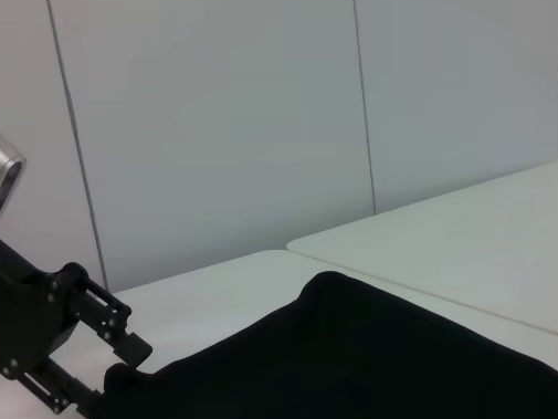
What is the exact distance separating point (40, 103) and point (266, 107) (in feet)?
0.894

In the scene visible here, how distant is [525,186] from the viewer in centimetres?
98.7

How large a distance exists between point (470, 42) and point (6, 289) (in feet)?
2.529

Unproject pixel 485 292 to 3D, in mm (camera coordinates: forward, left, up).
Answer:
(604, -187, -75)

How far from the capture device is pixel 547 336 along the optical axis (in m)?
0.501

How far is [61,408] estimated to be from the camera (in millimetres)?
478

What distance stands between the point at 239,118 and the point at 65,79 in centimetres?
21.1

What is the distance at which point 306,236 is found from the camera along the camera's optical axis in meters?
0.930

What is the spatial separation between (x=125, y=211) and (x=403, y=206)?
412 mm

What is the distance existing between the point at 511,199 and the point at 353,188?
220mm

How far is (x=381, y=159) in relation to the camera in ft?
3.153

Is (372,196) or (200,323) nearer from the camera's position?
(200,323)

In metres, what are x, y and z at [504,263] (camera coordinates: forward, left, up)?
(0.673, -0.228, -0.055)

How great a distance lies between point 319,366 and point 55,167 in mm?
434

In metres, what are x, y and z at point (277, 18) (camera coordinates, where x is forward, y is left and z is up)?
(0.851, 0.001, 0.244)

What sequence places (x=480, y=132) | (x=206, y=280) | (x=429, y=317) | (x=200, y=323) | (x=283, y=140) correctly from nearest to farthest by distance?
(x=429, y=317) → (x=200, y=323) → (x=206, y=280) → (x=283, y=140) → (x=480, y=132)

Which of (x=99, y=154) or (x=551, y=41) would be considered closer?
(x=99, y=154)

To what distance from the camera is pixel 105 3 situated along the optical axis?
76.2 cm

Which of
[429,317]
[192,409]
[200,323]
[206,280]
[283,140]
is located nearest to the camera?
[192,409]

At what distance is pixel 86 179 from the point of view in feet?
2.590

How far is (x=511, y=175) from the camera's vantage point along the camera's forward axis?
1.071 meters

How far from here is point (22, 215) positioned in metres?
0.766

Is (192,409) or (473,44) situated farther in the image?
(473,44)
